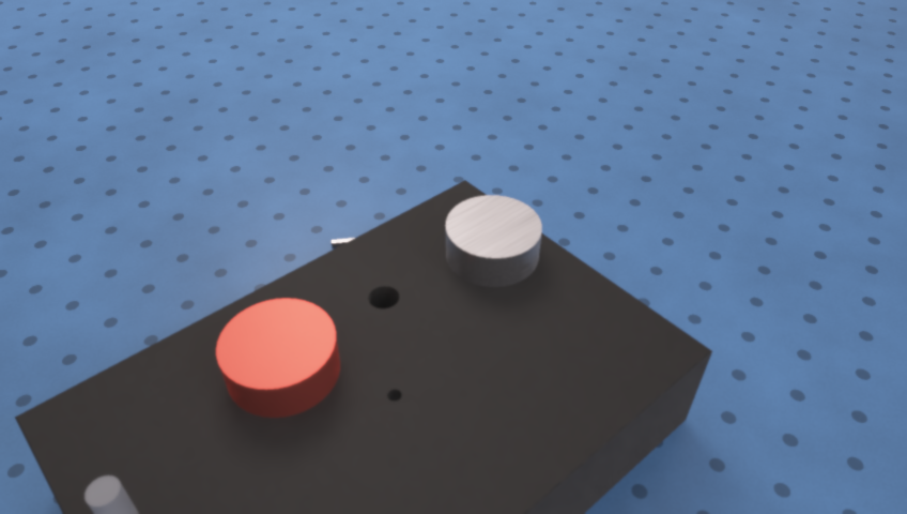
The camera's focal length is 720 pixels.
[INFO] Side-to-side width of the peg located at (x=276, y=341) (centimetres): 3.2
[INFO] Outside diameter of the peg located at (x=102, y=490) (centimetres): 0.7
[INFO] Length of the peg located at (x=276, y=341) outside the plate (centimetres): 1.3
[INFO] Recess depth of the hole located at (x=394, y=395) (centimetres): 0.3
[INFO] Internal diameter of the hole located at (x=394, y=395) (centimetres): 0.4
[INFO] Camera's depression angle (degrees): 43
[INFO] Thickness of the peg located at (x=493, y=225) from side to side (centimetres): 3.1
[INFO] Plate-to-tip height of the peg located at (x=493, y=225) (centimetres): 1.3
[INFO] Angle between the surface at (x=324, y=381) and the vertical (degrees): 0
